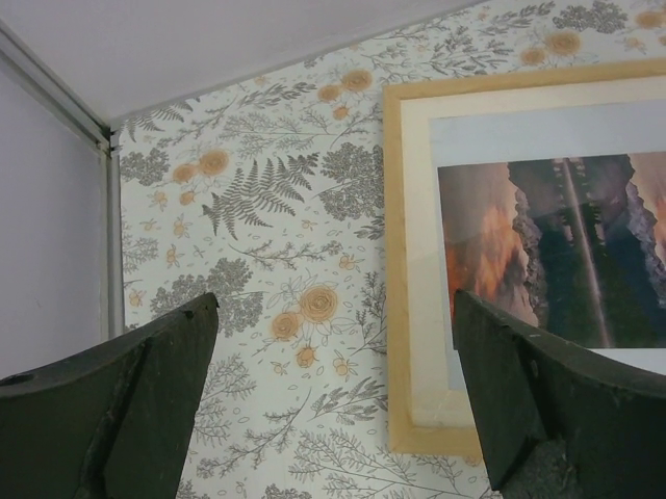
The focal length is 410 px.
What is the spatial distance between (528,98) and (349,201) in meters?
0.245

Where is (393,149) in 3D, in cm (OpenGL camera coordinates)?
(6.3, 11.7, -46.9)

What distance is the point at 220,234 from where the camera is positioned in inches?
18.71

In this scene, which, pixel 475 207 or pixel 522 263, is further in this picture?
pixel 475 207

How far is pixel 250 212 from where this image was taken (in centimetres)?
48.0

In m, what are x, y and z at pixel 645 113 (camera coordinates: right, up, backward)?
(0.336, 0.150, -0.442)

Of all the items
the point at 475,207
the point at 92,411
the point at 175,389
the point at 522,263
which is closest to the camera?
the point at 92,411

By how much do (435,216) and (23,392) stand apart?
1.339 ft

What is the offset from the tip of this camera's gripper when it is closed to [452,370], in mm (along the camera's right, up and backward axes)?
(105, -90, -223)

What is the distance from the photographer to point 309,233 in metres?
0.457

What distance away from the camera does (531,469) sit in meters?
0.090

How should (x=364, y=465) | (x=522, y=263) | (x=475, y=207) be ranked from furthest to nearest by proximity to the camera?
(x=475, y=207) > (x=522, y=263) > (x=364, y=465)

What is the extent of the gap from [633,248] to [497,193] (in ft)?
0.439

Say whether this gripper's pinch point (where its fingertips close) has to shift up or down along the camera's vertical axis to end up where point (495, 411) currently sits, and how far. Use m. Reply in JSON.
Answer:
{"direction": "down", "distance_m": 0.024}

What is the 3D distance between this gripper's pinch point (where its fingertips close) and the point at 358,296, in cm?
27.1

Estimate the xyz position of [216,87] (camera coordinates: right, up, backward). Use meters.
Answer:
(-0.173, 0.230, -0.573)

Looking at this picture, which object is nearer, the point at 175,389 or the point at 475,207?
the point at 175,389

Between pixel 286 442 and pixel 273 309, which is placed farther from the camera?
pixel 273 309

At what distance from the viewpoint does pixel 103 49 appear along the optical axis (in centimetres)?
50.0

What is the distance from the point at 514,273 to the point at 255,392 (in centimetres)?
27.6

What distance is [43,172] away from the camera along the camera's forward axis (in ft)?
1.569

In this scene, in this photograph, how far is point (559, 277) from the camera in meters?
0.382

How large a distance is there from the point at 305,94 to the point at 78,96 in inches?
12.13

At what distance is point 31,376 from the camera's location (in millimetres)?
76

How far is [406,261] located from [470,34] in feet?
1.096

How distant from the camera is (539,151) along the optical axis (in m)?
0.442

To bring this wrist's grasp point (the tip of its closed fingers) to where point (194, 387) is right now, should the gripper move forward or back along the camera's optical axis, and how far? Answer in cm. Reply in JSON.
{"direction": "back", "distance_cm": 2.4}
